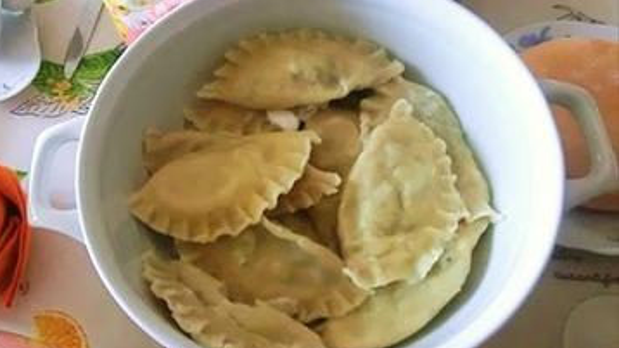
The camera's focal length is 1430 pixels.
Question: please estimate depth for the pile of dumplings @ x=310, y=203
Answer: 74.4 cm.

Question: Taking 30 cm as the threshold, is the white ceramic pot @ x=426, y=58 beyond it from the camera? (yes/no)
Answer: Yes.

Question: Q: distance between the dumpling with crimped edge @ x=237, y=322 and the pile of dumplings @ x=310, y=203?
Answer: 8.2 cm.

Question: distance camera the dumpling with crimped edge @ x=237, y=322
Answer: 70.1 cm.

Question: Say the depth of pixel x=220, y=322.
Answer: 69.6 cm.

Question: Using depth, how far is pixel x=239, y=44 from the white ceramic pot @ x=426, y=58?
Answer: 10.0 cm.

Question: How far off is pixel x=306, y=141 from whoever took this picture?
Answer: 75.0 cm.

